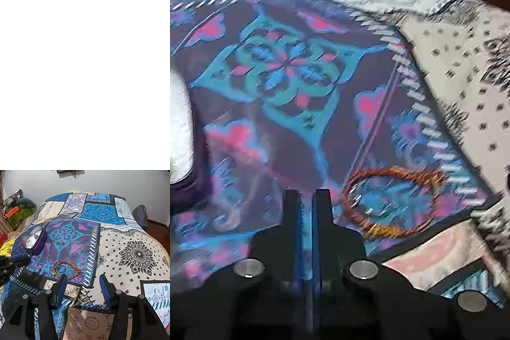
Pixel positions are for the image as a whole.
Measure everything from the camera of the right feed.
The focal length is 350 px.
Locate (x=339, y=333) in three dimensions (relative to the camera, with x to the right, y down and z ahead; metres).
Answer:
(0.001, 0.037, 0.072)

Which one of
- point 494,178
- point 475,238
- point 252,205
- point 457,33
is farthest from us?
point 457,33

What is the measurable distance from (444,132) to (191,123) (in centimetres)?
17.9

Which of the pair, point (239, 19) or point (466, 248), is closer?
point (466, 248)

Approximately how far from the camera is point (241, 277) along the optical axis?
7.8 centimetres

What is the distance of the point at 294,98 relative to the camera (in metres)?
0.212

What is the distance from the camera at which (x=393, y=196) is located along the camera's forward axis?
21.8 centimetres

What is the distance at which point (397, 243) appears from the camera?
0.198m

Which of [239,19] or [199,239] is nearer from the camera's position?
[199,239]

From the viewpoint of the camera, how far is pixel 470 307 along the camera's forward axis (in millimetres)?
69

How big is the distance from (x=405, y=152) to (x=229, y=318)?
7.36 inches

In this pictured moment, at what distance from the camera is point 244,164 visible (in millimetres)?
194

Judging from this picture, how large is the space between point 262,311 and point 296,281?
11 millimetres

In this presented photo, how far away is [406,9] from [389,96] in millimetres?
154

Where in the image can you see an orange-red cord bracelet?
(392, 202)

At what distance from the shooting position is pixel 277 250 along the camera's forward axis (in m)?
0.088

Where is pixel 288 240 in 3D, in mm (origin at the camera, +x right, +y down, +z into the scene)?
(-13, 19, 92)

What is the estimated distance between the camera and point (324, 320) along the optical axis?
0.233 ft
